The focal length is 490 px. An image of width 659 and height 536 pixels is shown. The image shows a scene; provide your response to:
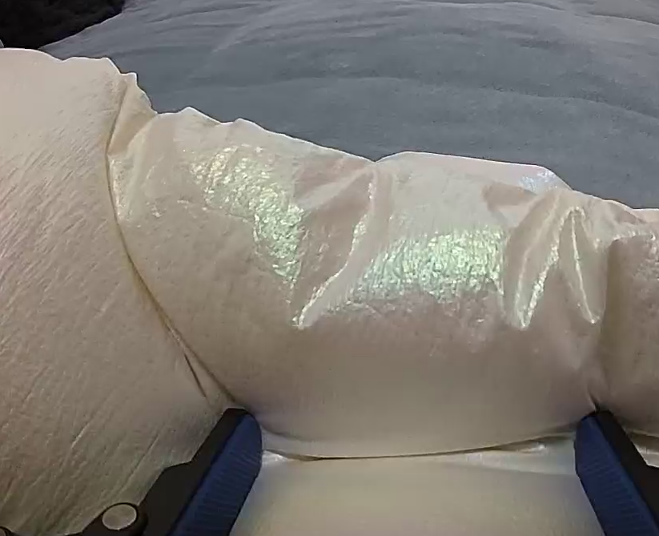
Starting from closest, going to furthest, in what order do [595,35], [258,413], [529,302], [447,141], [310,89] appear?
[529,302], [258,413], [447,141], [310,89], [595,35]

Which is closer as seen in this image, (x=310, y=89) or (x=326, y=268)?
(x=326, y=268)

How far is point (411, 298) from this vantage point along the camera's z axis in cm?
8.1

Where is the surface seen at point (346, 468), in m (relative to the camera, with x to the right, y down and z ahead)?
(0.003, 0.041, 0.096)

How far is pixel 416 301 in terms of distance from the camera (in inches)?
3.17

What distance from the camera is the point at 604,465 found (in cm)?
7.5

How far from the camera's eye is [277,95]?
1.161 ft

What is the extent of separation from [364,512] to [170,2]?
1032 millimetres

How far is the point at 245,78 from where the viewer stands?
397 mm

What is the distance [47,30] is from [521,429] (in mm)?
1133

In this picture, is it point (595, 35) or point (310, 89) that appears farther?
point (595, 35)

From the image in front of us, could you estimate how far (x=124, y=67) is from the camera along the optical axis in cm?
50.6

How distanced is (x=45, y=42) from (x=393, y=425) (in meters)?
1.09

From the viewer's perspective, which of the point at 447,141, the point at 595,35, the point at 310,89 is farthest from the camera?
the point at 595,35

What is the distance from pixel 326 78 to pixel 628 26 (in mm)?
409

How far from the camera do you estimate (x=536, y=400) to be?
8.2cm

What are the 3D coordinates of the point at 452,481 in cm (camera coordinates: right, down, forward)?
(2.3, 4.2, 8.9)

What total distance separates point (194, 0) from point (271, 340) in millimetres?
947

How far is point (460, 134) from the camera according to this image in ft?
0.91

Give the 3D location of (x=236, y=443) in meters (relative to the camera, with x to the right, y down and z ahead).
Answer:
(-0.019, 0.034, 0.092)

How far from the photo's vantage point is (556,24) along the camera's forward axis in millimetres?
460

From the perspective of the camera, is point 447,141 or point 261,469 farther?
point 447,141
